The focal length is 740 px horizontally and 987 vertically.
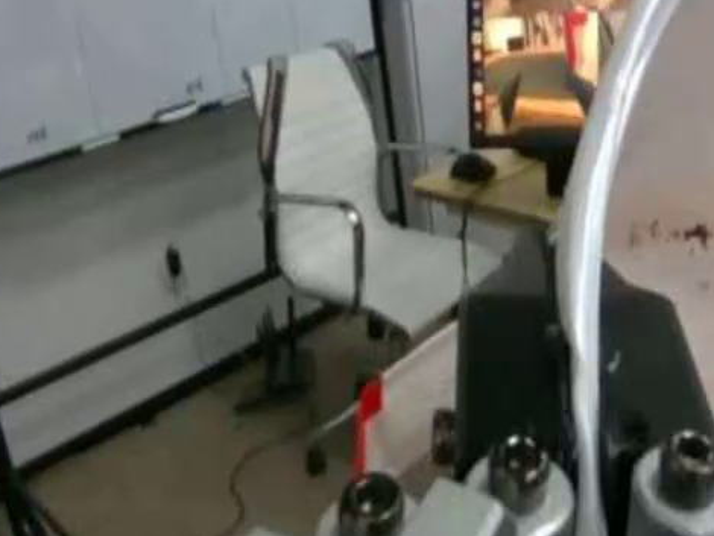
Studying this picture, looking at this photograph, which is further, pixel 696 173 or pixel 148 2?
pixel 148 2

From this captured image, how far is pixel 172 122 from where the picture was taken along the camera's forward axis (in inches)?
105.92

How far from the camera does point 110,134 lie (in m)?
2.584

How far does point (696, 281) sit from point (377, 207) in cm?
247.4

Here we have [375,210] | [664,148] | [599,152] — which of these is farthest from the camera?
[375,210]

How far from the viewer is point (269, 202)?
230.4 centimetres

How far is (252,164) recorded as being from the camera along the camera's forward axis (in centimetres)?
311.2

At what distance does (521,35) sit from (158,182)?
190.8 cm

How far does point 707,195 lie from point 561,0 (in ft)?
3.558

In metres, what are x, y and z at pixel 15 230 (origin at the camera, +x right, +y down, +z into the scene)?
(-1.096, -0.093, 2.646)

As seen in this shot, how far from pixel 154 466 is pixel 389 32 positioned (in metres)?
1.622

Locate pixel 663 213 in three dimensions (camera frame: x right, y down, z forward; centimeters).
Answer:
(9.6, -1.3, 22.0)

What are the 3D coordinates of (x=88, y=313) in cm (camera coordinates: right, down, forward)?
(-92.9, 12.2, 281.8)

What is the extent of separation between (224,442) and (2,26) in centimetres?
118.9

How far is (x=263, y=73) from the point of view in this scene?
2.320m

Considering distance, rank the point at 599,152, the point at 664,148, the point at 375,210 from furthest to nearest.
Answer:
1. the point at 375,210
2. the point at 664,148
3. the point at 599,152

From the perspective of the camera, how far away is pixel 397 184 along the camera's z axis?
326.8 cm

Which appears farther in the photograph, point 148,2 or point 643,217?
point 148,2

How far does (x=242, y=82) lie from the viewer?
9.291 feet

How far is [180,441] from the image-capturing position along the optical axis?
2749 mm

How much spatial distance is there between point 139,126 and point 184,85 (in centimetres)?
19.2

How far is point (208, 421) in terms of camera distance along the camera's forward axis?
2831 mm
